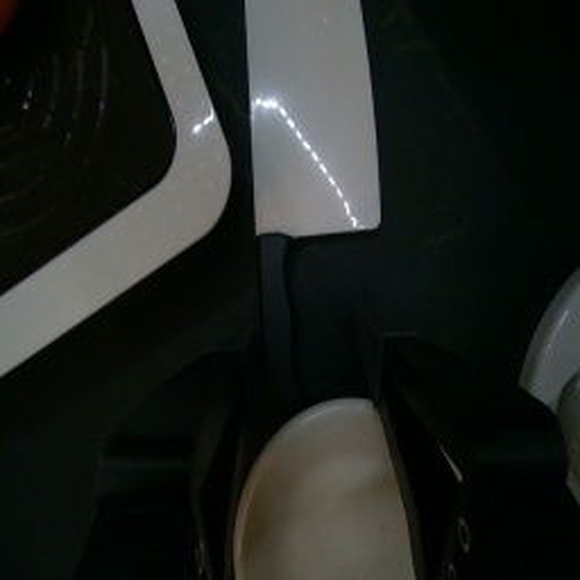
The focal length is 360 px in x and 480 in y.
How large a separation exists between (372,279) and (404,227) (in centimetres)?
2.1

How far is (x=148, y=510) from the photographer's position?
7.0cm

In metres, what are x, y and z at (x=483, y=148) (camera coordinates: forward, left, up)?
(0.151, -0.082, 0.045)

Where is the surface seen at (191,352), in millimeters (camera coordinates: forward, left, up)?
(151, 43, -20)

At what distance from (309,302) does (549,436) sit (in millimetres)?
93

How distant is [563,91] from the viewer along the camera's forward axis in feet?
0.491

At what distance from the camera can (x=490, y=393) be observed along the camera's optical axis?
81 millimetres

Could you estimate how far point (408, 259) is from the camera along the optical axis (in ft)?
0.495

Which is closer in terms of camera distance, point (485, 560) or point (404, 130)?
point (485, 560)

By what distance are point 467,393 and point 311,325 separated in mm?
77

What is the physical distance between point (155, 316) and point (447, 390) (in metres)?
0.117

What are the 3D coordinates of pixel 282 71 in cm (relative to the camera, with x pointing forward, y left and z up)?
(15.1, 0.4, 6.9)

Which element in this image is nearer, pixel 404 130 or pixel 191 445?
pixel 191 445

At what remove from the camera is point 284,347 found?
0.148m

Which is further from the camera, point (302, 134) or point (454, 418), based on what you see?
point (302, 134)

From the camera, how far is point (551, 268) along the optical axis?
0.147 m

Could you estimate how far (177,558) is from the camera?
0.065 metres

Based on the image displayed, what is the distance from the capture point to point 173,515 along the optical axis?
0.228 feet

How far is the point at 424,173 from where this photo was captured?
0.152 meters

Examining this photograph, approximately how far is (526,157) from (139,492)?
0.553 feet

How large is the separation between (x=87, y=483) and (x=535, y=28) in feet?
0.796
